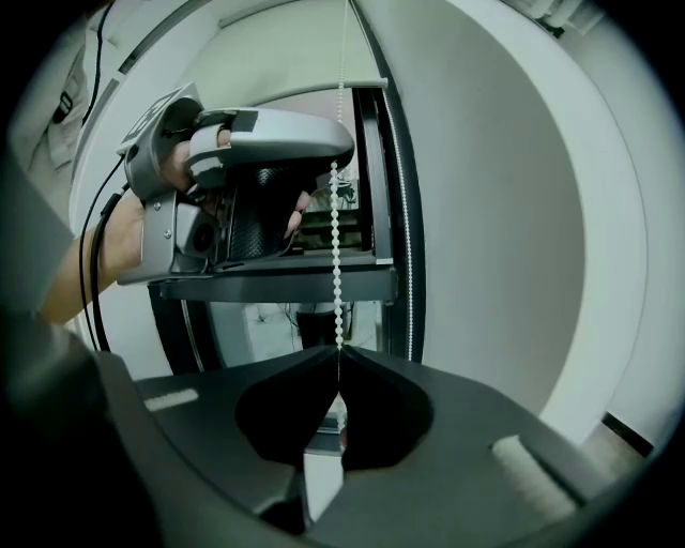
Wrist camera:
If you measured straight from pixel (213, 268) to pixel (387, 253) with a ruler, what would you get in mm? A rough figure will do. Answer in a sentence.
The estimated distance from pixel (387, 253) to pixel (213, 268) is 261 millimeters.
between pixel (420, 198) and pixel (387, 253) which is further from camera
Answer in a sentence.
Measured from the camera, the farther of pixel (420, 198) and pixel (387, 253) is pixel (387, 253).
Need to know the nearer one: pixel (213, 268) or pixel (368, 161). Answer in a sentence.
In the comparison between pixel (213, 268) and pixel (368, 161), the closer to the camera is pixel (213, 268).
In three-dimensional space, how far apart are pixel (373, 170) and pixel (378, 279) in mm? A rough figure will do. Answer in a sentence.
distance from pixel (373, 170) to pixel (378, 279) is roughly 213 millimeters
